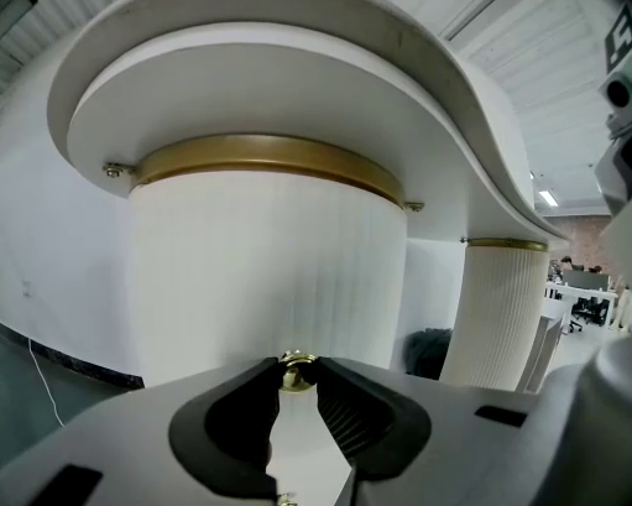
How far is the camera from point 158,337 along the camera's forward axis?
0.333 feet

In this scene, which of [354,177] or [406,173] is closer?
[354,177]

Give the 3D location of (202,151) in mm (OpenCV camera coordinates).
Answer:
(-72, -67, 101)

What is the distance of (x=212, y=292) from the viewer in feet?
0.331

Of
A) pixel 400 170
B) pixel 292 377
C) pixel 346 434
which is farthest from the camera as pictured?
pixel 400 170

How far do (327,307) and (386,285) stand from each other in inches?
2.11

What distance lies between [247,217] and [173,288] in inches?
2.65

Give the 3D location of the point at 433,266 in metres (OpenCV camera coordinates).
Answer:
(0.537, 0.056, 0.783)

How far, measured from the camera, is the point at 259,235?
0.351 feet

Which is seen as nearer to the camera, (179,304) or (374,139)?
(179,304)

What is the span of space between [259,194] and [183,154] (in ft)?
0.229

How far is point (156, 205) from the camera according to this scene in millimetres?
102

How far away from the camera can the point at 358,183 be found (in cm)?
13.0

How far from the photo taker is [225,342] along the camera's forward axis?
102 millimetres

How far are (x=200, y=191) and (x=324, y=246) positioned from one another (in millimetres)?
87

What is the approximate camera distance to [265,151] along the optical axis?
109 mm

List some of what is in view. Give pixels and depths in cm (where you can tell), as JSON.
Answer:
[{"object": "small gold knob", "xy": [294, 375], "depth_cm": 9.5}, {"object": "drawer", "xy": [269, 272], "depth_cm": 10.8}, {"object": "gold band", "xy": [269, 154]}]

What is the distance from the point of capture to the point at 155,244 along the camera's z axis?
0.101m
